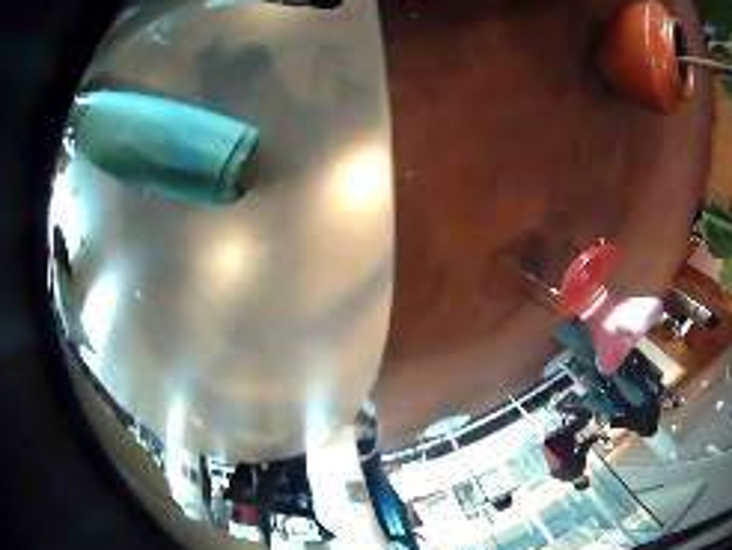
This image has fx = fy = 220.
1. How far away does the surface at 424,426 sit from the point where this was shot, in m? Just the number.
2.280
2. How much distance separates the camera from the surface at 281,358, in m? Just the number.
0.176
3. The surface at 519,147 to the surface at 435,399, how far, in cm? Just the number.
212.3
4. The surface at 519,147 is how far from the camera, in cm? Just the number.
71.3
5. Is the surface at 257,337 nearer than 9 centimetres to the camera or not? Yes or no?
no
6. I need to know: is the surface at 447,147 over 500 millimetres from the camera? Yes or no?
yes
